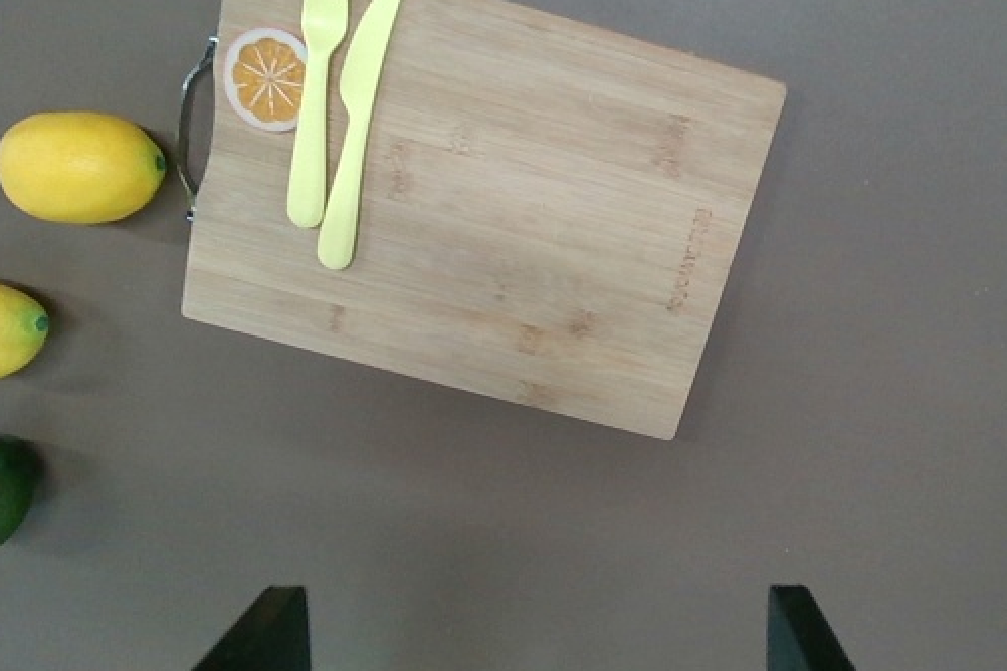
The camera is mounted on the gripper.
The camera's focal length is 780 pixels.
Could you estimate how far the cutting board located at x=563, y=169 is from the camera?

~18.4 inches

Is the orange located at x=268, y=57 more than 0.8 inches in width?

yep

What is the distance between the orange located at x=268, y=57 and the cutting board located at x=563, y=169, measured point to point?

~7.2 inches

